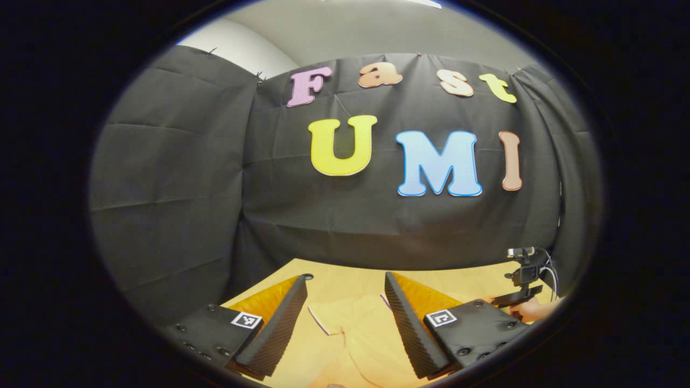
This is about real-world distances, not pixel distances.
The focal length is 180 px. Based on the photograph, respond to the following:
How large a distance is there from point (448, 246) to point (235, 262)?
3.958ft

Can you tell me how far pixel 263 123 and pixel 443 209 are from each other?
1188 mm

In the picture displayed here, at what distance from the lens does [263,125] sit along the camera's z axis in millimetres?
955

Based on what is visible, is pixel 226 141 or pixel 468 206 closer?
pixel 468 206

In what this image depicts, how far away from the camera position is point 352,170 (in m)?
0.777

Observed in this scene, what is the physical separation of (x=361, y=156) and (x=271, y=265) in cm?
89.3

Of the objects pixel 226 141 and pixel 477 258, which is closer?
pixel 477 258

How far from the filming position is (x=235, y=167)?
0.939 m

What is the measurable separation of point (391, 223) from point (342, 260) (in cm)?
31.1

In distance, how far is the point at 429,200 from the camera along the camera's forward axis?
0.670 metres

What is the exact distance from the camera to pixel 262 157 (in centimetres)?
94.1

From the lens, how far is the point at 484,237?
58.1 centimetres

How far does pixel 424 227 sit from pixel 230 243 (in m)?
1.067

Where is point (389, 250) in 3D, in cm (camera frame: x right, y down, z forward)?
(20.1, 26.9, 72.4)

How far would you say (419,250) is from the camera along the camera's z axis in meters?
0.683

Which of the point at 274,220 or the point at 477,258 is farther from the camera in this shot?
the point at 274,220

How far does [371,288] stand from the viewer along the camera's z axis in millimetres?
557

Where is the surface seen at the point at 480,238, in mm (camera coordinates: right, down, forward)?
(622, 213, 587)

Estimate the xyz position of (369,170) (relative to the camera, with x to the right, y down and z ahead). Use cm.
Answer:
(11.0, -14.2, 75.2)

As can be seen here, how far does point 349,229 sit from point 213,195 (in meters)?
0.781

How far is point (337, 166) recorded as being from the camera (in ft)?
2.619
